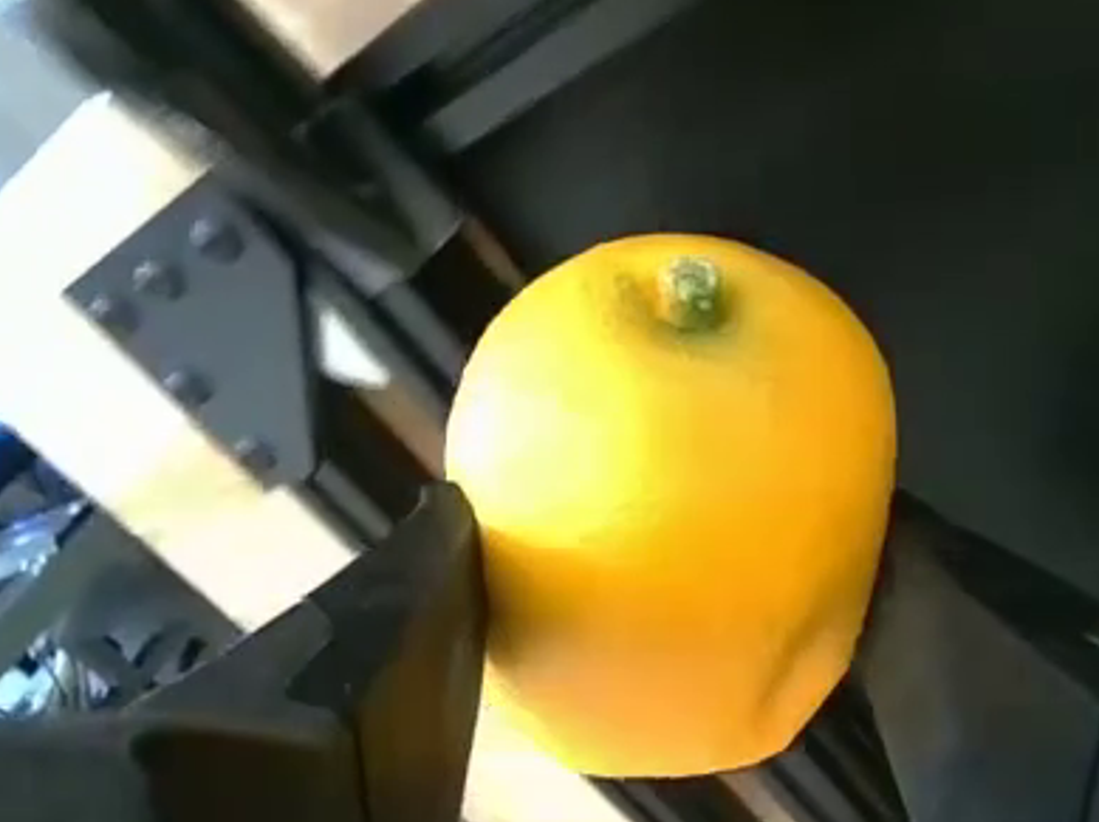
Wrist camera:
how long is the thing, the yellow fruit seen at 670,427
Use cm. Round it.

6

